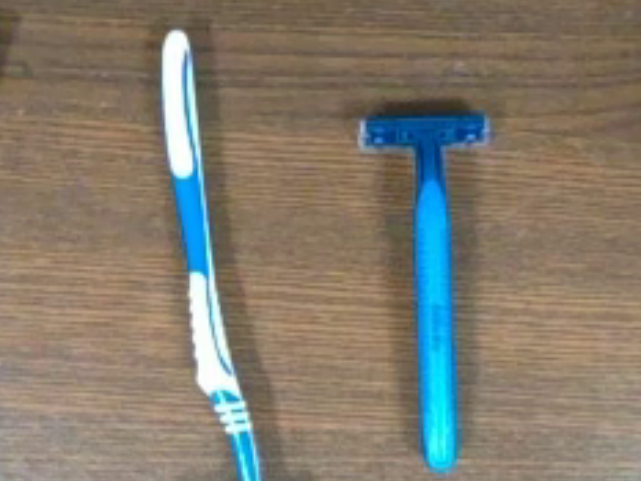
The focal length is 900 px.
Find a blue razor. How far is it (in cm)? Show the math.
Position in the image: (425, 133)
Endpoints: (423, 116), (423, 460)
Span in pixels = 460 - 116 = 344 px
Real span ~ 11.1 cm
Depth = focal length * real span / span in pixels = 900 * 11.1 / 344 = 29.0 cm
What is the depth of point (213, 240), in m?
0.293
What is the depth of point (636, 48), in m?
0.318
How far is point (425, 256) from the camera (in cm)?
28.6
